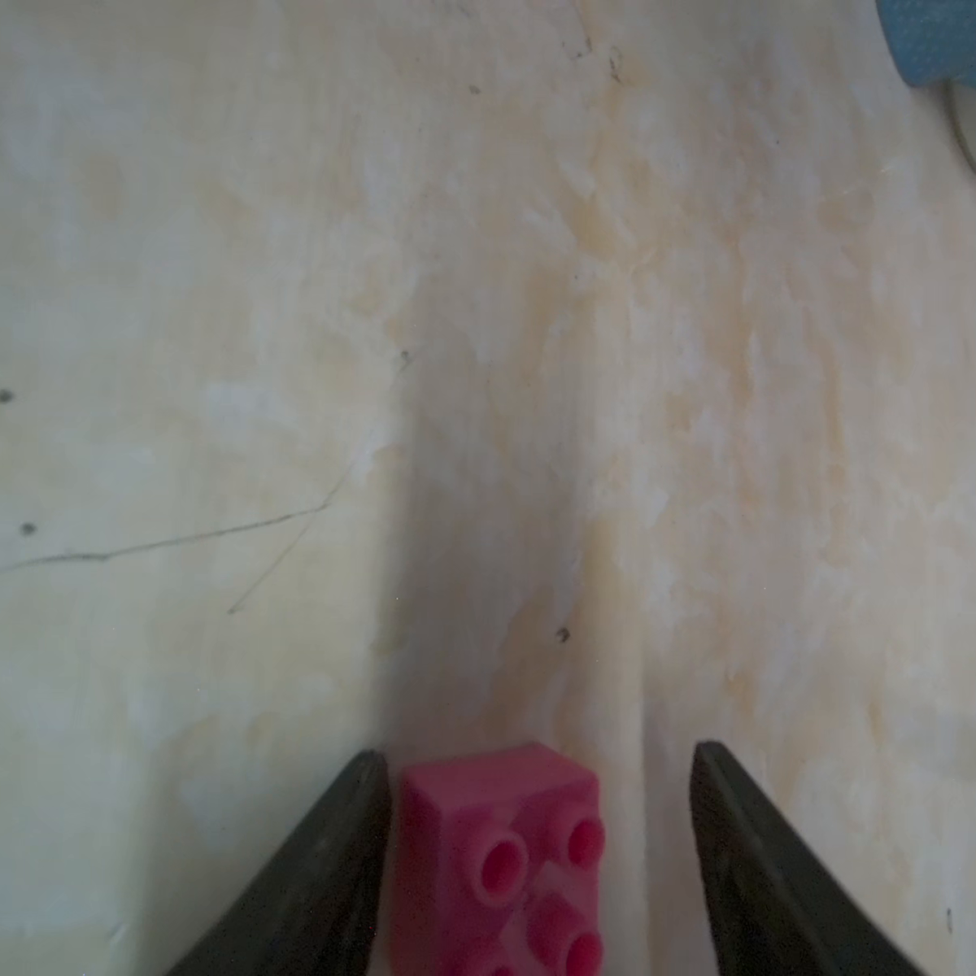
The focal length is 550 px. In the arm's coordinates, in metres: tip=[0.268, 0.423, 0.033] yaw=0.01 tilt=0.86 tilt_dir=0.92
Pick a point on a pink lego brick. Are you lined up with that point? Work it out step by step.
Pink lego brick: at (504, 854)
Spot straight below the gripper: (542, 781)
Error right in the image ≈ -0.009 m
Error up in the image ≈ -0.007 m
Image right, in the arm's axes = (cos(yaw), sin(yaw)) = (cos(0.01), sin(0.01)) = (1.000, 0.010)
Image up, in the arm's axes = (-sin(yaw), cos(yaw)) = (-0.010, 1.000)
Move = error right × image right + error up × image up = -0.009 × (1.000, 0.010) + (-0.007) × (-0.010, 1.000) = (-0.009, -0.007) m
New position = tip + move = (0.268, 0.423) + (-0.009, -0.007) = (0.259, 0.416) m
Distance to move = √((-0.009)² + (-0.007)²) = 0.011 m
Lined up (within 0.02 m)? 0.011 < 0.02, so yes
